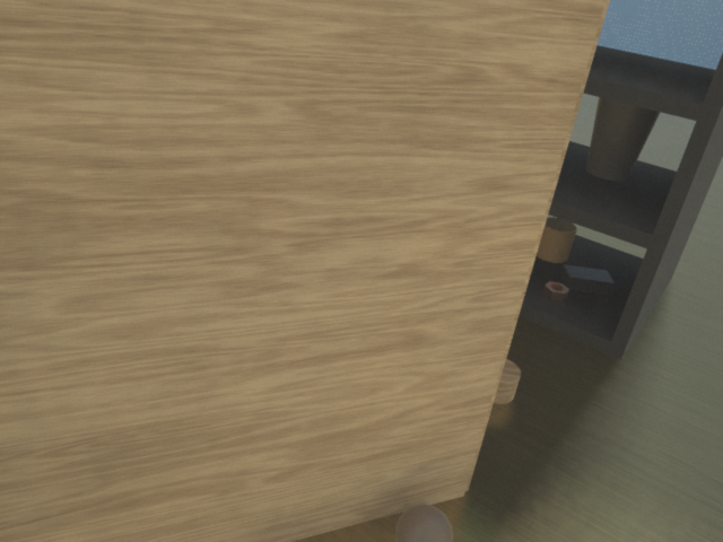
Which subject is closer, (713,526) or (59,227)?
(59,227)

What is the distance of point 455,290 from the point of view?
382 mm

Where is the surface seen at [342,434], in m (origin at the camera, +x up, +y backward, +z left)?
(-0.106, -0.407, 0.012)

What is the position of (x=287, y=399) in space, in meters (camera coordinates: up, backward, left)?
(-0.076, -0.373, 0.044)

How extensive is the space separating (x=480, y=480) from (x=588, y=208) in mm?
321

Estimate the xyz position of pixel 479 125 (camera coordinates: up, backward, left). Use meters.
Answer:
(0.076, -0.329, -0.062)

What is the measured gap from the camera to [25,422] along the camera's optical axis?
12.35 inches

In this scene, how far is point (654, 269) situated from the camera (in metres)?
0.637

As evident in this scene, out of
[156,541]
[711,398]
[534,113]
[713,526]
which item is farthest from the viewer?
[711,398]

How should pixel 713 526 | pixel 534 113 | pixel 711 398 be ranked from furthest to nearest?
pixel 711 398
pixel 713 526
pixel 534 113

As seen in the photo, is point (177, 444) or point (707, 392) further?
point (707, 392)

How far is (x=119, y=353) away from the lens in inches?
12.38

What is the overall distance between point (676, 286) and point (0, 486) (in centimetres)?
83.0

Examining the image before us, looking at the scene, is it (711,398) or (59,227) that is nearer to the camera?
(59,227)

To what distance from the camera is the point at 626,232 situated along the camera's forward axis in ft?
2.106

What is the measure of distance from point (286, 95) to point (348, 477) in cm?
26.7

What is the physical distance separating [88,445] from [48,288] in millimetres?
100

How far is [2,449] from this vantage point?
0.317 metres

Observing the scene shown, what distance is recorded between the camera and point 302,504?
0.426 metres

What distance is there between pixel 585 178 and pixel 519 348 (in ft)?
0.756

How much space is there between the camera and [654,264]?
0.636m

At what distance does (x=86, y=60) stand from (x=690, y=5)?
2.595m

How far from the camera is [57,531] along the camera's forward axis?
0.356 m
